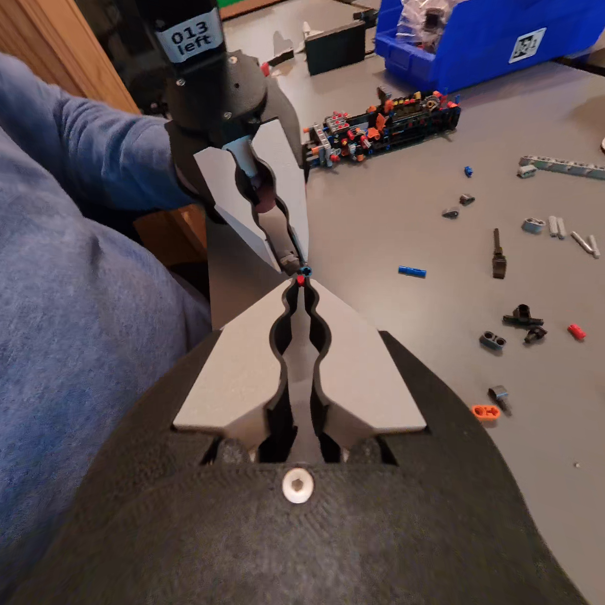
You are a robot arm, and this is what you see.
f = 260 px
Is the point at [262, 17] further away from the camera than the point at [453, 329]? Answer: Yes.
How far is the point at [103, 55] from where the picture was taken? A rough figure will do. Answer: 20 inches.
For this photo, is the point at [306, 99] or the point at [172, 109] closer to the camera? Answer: The point at [172, 109].
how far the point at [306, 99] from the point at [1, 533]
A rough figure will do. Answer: 26 inches.
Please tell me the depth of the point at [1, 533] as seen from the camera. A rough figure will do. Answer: 4 inches.
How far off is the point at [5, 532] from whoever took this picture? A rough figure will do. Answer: 4 inches.
